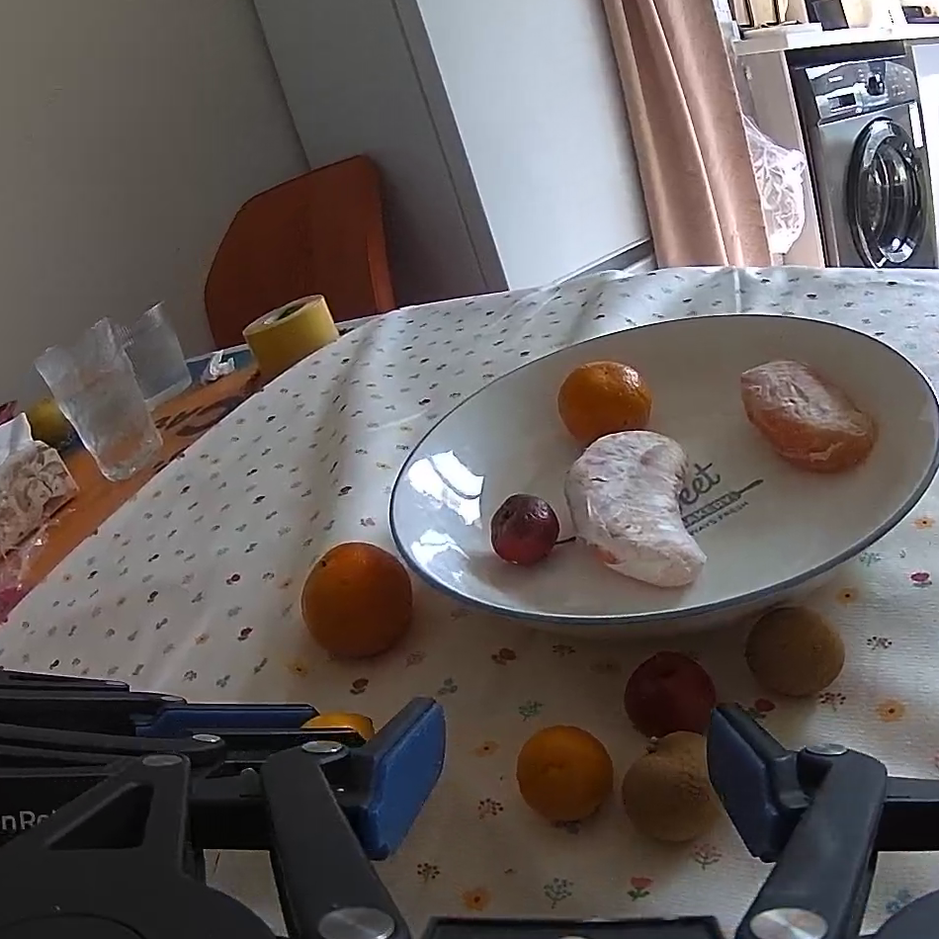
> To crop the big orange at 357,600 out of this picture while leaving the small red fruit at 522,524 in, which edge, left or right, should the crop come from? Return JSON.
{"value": "left"}
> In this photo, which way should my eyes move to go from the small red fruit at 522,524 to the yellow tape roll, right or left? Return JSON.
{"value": "left"}
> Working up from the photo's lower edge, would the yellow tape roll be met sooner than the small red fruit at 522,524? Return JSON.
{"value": "no"}
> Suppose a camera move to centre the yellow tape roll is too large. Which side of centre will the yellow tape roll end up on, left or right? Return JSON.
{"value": "right"}
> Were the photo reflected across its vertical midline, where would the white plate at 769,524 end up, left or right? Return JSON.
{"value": "left"}
